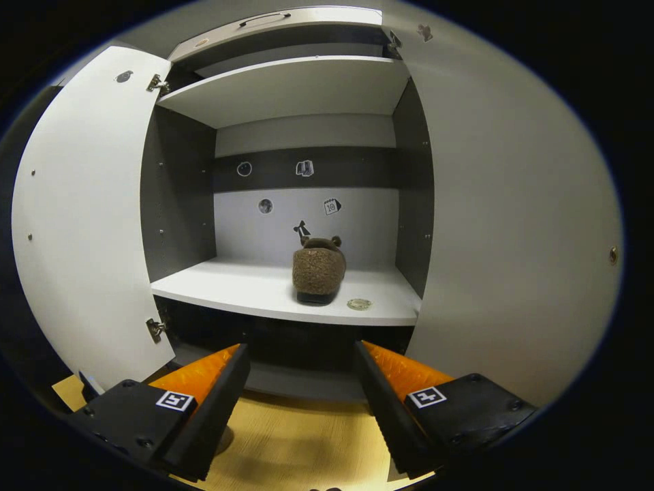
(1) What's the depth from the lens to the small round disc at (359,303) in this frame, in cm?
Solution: The estimated depth of the small round disc at (359,303) from the camera is 30.9 centimetres.
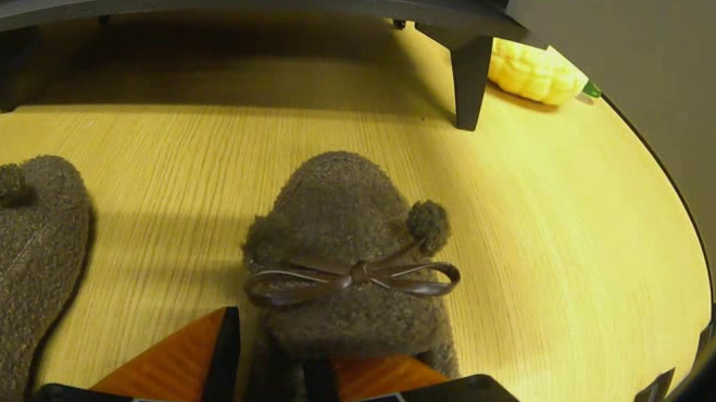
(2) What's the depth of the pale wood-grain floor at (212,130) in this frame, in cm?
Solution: The estimated depth of the pale wood-grain floor at (212,130) from the camera is 24.2 centimetres.
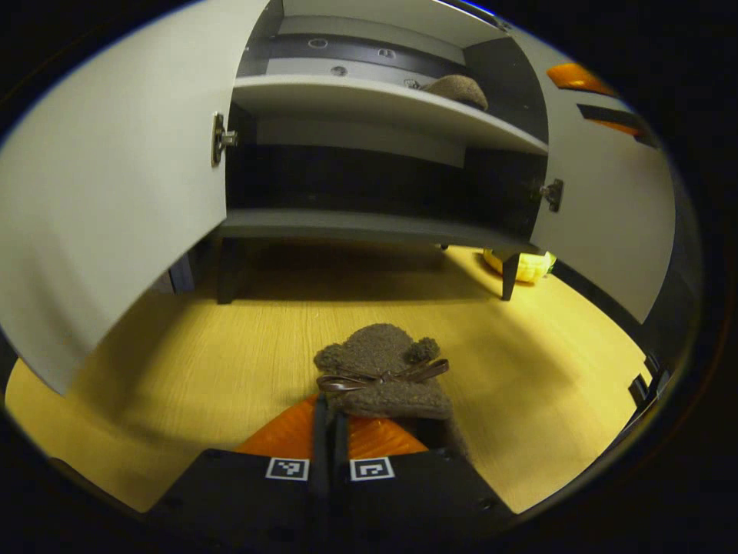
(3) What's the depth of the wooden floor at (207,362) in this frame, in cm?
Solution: The estimated depth of the wooden floor at (207,362) from the camera is 19.5 centimetres.
